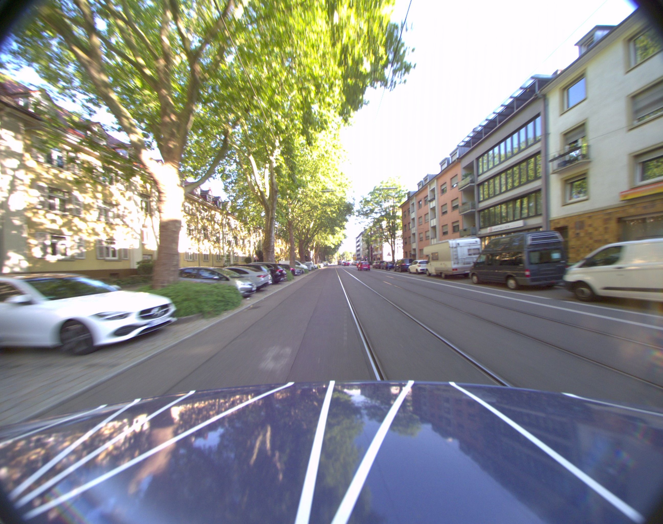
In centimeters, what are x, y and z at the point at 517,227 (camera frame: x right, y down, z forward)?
(1559, -310, 1967)

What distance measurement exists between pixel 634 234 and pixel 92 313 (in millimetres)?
22405

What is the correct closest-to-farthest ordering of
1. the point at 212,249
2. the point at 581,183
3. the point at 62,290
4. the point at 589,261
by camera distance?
the point at 62,290 < the point at 589,261 < the point at 581,183 < the point at 212,249

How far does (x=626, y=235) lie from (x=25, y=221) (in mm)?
33581

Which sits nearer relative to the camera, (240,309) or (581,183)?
(240,309)

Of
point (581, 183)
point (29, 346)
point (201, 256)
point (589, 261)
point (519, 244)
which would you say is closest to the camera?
point (29, 346)

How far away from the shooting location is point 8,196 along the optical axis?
12.5 meters

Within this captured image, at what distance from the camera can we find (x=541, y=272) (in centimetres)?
1020

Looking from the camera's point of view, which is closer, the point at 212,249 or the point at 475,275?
the point at 475,275

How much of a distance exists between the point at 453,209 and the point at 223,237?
34190mm

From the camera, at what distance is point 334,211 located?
37609mm

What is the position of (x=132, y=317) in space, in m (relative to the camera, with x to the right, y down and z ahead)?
(-3.91, 1.04, 4.55)

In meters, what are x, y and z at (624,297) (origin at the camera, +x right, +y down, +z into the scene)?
(8.65, 0.98, 6.89)

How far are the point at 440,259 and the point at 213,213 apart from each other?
31.8m

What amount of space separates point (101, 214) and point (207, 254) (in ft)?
49.2

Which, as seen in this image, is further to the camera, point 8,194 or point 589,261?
point 8,194

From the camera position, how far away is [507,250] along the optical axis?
11464mm

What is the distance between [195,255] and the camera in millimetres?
30198

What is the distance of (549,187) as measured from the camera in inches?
662

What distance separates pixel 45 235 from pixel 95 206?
393 cm

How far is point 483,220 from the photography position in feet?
81.4

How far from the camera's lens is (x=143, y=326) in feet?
15.4

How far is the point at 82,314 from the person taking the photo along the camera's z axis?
425 cm
